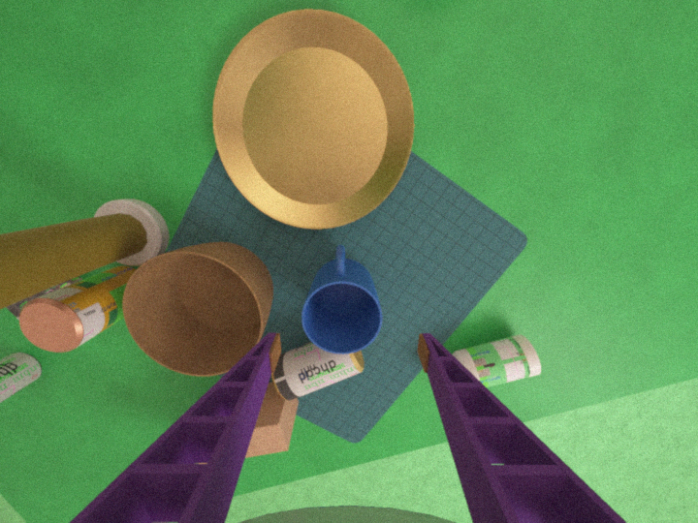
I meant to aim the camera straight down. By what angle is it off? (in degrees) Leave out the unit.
16
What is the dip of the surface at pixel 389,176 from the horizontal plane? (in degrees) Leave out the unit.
25
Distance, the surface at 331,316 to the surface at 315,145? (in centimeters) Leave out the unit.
23
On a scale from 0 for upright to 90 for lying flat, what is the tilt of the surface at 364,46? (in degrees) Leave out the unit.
65
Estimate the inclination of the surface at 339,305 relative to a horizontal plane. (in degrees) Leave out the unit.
0
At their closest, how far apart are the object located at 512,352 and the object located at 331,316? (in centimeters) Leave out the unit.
14
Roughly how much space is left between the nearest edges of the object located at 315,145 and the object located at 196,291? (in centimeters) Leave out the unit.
6
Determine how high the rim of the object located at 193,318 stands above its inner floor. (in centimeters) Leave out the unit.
9
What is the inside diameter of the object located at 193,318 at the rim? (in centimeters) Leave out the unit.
16
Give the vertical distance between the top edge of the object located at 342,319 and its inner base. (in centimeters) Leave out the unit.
9
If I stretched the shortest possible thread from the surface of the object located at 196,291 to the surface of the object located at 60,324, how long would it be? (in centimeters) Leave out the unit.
3
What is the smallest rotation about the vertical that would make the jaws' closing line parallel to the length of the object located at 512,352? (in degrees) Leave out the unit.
17
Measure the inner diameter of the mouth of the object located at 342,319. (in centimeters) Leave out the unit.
9
